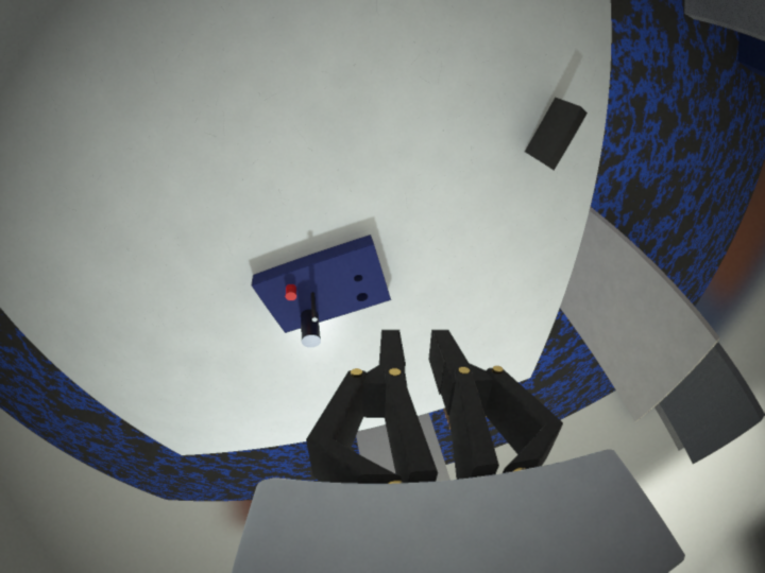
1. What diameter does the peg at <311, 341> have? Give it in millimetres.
18 mm
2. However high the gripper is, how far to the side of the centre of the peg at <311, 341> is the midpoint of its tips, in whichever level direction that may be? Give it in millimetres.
113 mm
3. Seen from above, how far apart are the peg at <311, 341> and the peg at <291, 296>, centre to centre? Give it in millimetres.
41 mm
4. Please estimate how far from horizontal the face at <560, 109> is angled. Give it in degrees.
90°
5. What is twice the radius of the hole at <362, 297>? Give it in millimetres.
12 mm
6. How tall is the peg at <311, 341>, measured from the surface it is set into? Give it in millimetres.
33 mm
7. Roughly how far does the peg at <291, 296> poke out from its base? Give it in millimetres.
11 mm
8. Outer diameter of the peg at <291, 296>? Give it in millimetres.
10 mm
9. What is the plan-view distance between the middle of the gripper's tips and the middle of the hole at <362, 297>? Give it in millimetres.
77 mm
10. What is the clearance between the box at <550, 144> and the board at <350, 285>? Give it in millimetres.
161 mm
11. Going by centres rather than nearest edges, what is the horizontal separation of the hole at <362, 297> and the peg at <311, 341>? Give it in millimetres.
56 mm
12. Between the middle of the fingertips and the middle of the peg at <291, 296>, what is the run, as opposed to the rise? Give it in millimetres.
93 mm
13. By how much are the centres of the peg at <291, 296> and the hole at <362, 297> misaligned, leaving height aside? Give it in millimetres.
69 mm
